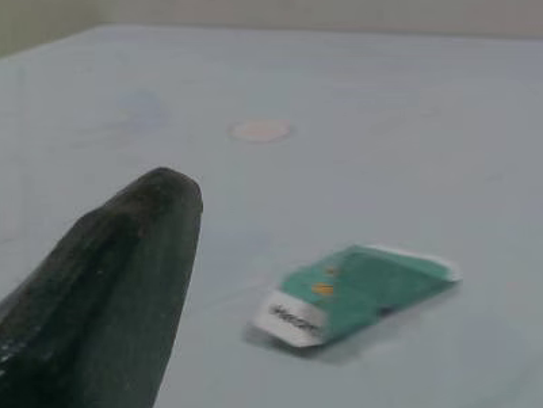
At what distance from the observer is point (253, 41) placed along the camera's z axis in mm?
800

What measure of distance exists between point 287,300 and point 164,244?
184mm

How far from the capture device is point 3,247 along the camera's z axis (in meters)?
0.331

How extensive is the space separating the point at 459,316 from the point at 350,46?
597 mm

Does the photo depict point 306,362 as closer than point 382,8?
Yes

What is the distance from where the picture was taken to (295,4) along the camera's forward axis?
85.6 cm

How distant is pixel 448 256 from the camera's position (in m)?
0.294

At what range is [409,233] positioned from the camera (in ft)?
1.037

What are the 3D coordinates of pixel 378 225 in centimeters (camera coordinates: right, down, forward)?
(6.4, 1.3, 32.5)

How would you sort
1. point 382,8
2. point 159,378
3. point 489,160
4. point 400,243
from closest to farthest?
point 159,378 → point 400,243 → point 489,160 → point 382,8

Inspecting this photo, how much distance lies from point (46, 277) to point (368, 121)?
1.413ft

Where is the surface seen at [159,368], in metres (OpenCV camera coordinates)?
(-0.017, 0.025, 0.088)

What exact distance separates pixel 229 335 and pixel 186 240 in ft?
0.547

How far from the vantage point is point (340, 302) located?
0.858 ft

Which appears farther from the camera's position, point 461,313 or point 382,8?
point 382,8

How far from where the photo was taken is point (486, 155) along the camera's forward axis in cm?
41.0

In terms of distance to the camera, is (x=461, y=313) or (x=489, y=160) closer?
(x=461, y=313)

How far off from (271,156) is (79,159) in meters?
0.145

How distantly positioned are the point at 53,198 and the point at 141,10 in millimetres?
630

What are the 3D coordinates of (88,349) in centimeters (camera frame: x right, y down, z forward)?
(-2.0, 1.6, 6.4)

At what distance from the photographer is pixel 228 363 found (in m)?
0.243

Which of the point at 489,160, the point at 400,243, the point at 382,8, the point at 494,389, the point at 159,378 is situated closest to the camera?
the point at 159,378

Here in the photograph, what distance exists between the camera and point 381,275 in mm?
281
